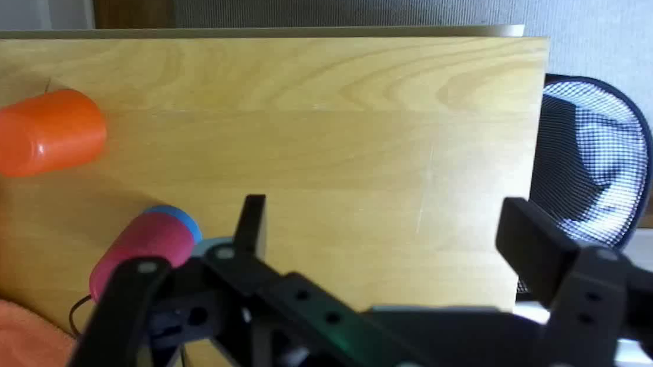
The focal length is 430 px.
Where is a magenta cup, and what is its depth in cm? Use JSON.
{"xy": [148, 242], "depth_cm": 38.1}
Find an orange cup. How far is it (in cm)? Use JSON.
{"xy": [42, 133], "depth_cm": 35.2}
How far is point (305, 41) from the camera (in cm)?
39.6
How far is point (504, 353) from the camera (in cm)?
8.4
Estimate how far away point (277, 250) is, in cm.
44.9
